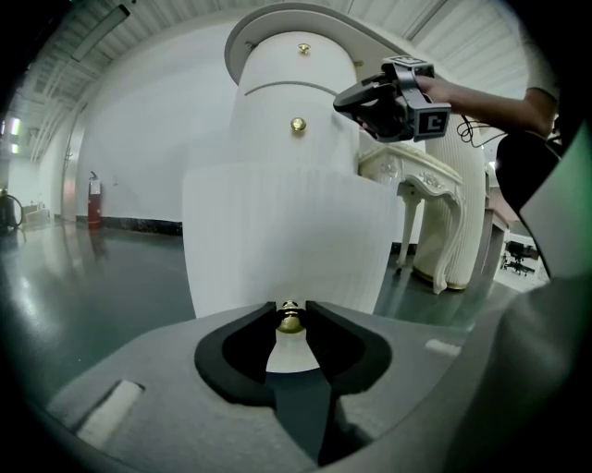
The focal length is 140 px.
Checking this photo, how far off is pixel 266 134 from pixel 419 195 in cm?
60.8

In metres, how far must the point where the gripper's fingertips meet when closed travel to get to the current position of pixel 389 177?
0.30

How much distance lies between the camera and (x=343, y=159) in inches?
10.14

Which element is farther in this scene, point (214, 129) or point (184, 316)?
point (214, 129)

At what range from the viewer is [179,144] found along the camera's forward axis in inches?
24.87

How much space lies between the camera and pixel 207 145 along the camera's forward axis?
2.113 feet

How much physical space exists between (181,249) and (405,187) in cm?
101.7

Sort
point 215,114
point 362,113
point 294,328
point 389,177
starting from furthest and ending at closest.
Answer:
point 215,114, point 389,177, point 362,113, point 294,328

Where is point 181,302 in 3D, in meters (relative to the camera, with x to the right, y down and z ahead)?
(-0.276, 0.169, 0.271)

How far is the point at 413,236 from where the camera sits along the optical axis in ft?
2.52

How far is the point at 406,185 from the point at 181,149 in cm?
119.1

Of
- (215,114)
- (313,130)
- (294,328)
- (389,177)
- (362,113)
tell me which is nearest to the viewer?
(294,328)

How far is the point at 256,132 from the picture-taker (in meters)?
0.21

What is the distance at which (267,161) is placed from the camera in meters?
0.22

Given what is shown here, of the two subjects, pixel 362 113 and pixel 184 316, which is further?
pixel 184 316

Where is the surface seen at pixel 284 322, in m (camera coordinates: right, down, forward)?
(-0.007, 0.069, 0.098)

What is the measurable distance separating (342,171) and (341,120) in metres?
0.11

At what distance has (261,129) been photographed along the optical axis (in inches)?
8.28

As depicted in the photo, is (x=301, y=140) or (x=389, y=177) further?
(x=389, y=177)

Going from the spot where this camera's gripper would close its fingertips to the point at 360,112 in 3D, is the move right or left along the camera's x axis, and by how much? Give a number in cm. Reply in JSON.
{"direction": "right", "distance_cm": 10.3}

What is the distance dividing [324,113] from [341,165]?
112mm

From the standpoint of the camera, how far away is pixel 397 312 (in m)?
0.29

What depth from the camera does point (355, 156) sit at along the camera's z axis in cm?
29.5

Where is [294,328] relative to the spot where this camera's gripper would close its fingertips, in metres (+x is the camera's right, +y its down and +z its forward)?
(-0.007, 0.021, -0.012)

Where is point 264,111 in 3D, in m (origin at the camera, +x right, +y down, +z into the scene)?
(-0.054, -0.230, 0.206)

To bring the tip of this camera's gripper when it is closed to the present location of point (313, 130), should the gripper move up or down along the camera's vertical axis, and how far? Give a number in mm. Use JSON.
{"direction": "up", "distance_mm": 243}

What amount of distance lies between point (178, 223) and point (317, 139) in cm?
88.2
